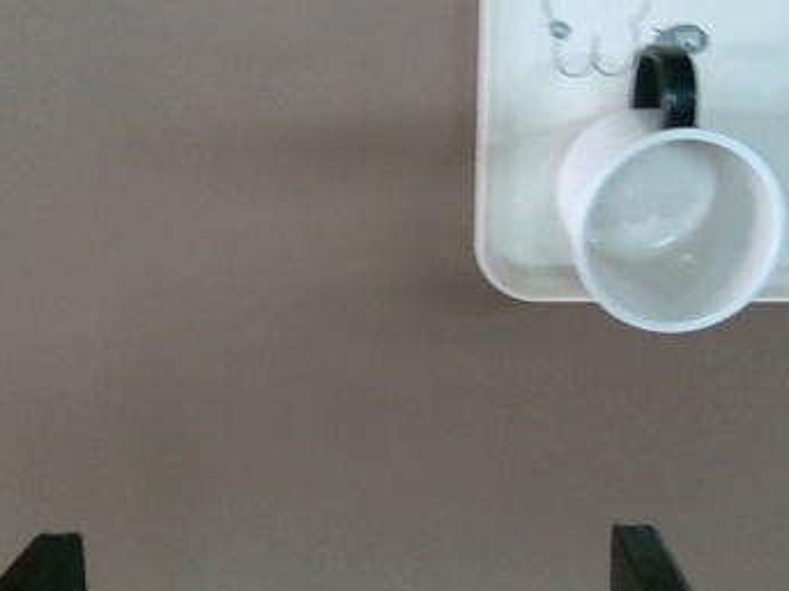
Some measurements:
Q1. Please give the three-axis offset from the jaws to the cup. (Unit: m) Roughly is fine.
A1. The fingertips will meet the cup after a gripper-frame move of 0.15 metres to the right, 0.03 metres up and 0.32 metres forward.

